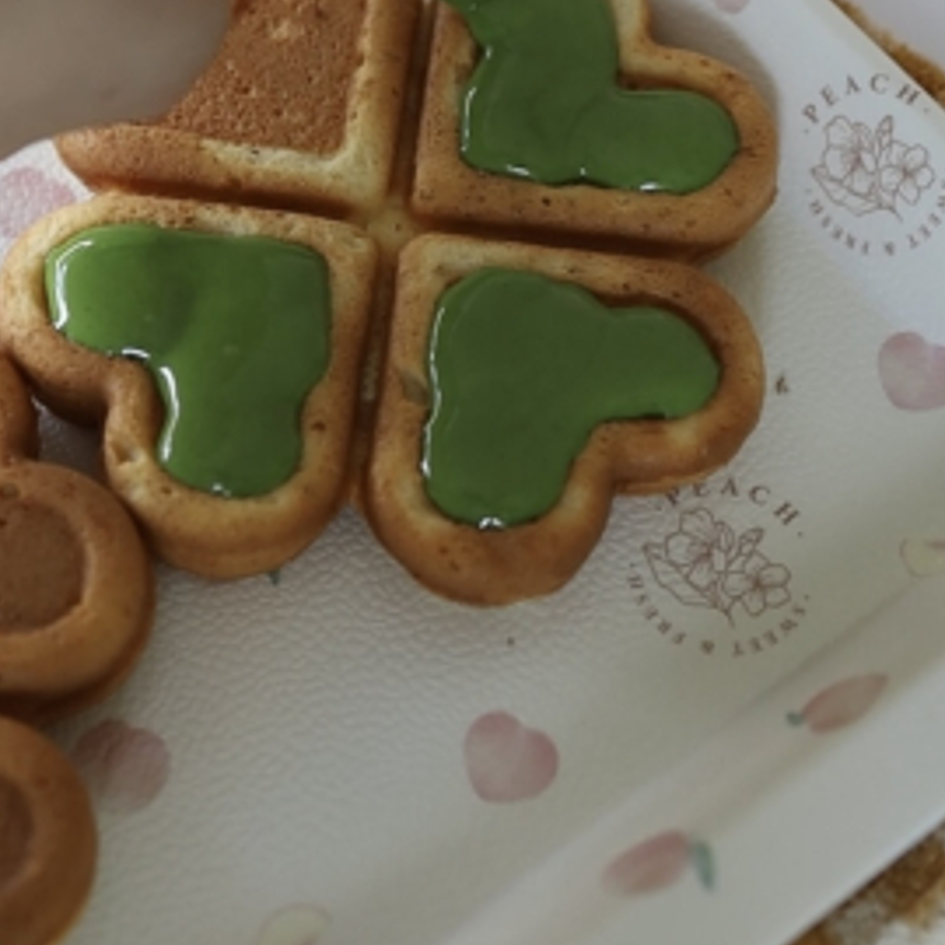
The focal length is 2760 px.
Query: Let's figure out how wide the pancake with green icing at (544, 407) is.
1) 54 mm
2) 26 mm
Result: 1) 54 mm
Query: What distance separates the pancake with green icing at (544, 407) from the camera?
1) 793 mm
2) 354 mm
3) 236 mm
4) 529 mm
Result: 2) 354 mm
